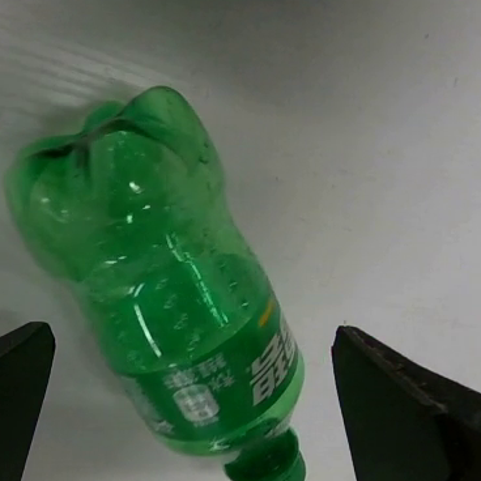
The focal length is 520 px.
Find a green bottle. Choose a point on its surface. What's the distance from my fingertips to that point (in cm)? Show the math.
Where the fingertips would meet: at (189, 335), depth ≈ 14.9 cm
Green bottle: at (118, 204), depth ≈ 12.8 cm
Forward = object depth − fingertip depth = 12.8 − 14.9 = -2.1 cm
Right of the fingertips ≈ -1.7 cm
Down from the fingertips ≈ -3.5 cm
Distance = √(forward² + right² + down²) = √((-2.1)² + (-1.7)² + (-3.5)²) = 4.4 cm
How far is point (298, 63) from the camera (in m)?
0.19
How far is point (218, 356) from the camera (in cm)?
14.7
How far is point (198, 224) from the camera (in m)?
0.14
